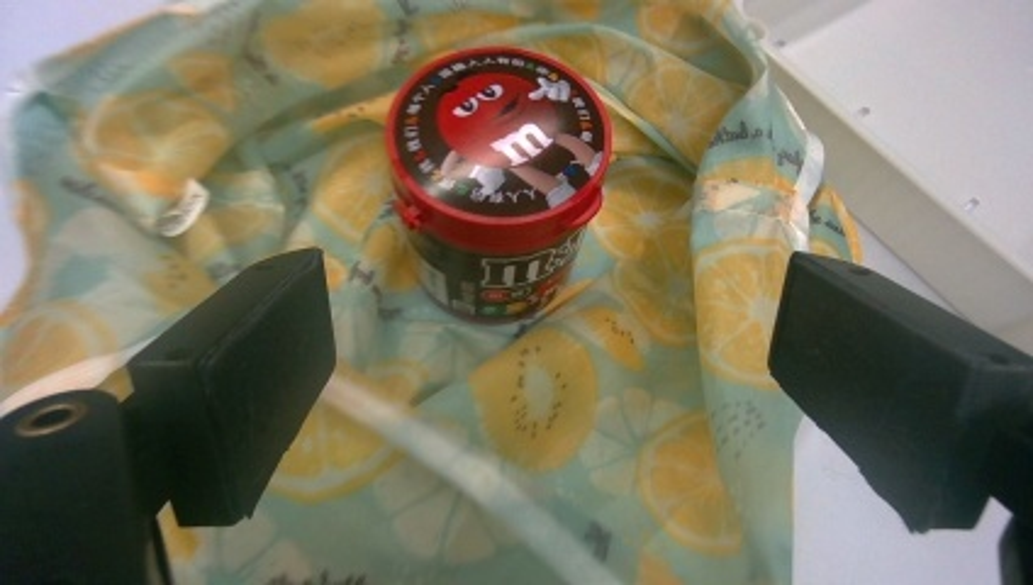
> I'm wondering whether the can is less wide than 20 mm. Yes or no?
no
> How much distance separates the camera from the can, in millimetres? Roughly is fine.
147
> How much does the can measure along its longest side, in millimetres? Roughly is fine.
85
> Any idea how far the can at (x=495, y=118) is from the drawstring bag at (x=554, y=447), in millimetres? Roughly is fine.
99
